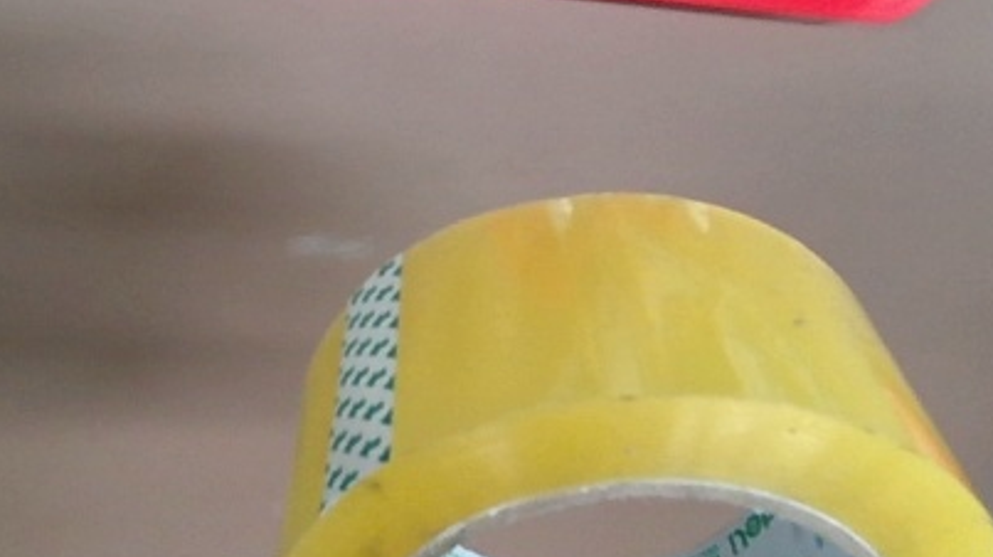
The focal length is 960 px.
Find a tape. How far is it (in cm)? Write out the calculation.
Location: (563, 353)
Edges: (293, 477), (984, 512)
Apparent span = √((984 - 293)² + (512 - 477)²) = 692 px
Actual span ≈ 9.2 cm
Depth = focal length × actual span / apparent span = 960 × 9.2 / 692 = 12.8 cm
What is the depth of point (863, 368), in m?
0.13
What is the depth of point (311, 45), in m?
0.39
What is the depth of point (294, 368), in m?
0.43
